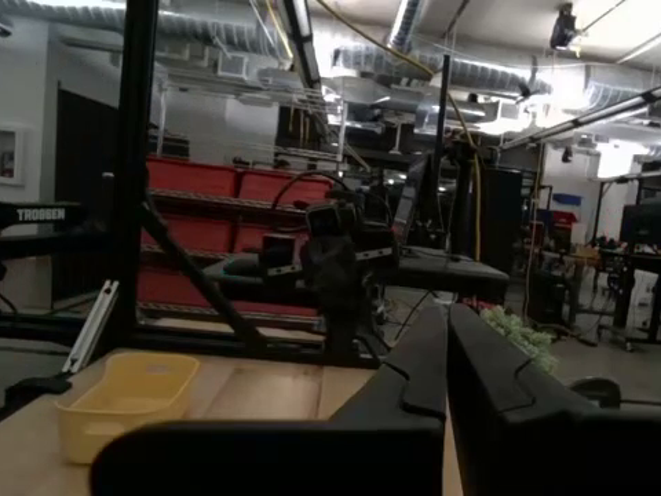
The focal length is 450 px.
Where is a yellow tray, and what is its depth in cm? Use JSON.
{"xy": [138, 397], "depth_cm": 54.4}
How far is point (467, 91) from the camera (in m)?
4.86
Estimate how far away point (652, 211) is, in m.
4.42
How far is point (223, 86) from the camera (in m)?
4.49
